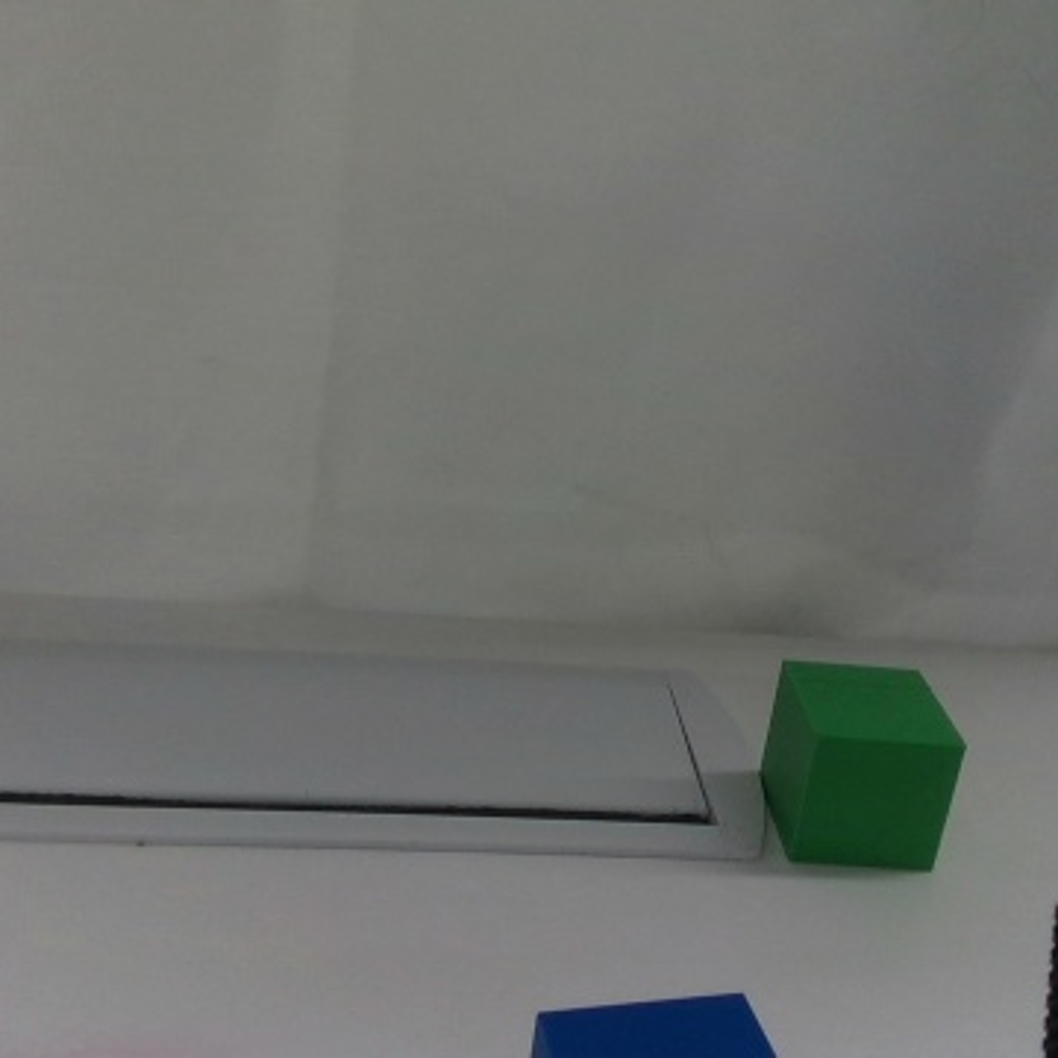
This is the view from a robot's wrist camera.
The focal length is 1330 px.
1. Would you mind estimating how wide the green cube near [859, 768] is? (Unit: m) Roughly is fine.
approximately 0.06 m
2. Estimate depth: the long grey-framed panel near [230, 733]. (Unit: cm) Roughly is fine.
approximately 46 cm
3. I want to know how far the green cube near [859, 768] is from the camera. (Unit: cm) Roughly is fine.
approximately 43 cm
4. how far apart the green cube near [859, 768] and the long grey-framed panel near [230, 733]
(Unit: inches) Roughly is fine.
approximately 8 in
